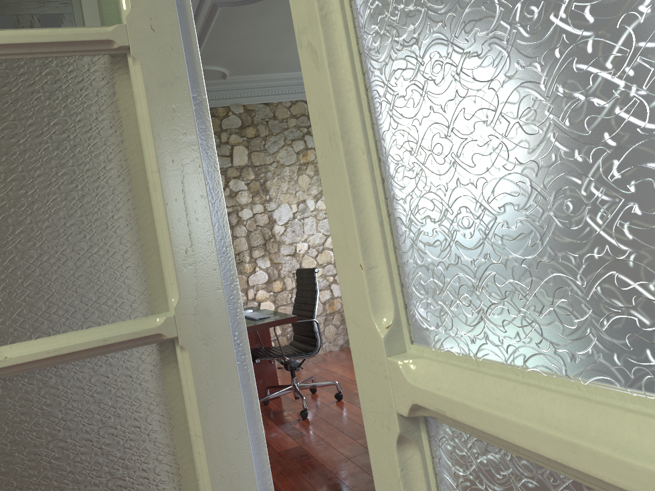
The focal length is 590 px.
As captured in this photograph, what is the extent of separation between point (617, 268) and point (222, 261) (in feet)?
2.47

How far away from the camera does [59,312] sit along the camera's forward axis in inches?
32.4

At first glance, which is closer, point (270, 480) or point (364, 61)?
point (364, 61)

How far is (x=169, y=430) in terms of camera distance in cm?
87

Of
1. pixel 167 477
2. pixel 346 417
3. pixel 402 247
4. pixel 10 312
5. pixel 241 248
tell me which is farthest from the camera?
pixel 241 248

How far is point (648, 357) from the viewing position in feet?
0.63

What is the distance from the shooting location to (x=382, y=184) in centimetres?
34

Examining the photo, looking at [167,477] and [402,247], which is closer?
[402,247]

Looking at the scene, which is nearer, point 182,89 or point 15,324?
point 15,324

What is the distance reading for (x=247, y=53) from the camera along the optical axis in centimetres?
528

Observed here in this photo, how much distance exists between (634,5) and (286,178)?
20.6 ft

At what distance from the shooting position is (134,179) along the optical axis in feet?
2.84

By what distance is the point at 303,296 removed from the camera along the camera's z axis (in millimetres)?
4694

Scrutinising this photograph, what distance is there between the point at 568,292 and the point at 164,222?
73 cm

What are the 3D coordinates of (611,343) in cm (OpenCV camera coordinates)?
(10, 3, 20)

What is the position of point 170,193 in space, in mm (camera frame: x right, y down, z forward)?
(-230, -76, 868)

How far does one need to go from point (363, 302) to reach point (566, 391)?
148 millimetres

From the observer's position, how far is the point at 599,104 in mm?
190

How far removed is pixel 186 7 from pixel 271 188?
17.9 feet

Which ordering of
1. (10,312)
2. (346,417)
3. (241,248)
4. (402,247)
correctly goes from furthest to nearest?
1. (241,248)
2. (346,417)
3. (10,312)
4. (402,247)

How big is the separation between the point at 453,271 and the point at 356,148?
0.34 ft

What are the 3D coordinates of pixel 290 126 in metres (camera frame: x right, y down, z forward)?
(-0.41, -1.31, 6.45)

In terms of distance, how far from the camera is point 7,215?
31.7 inches
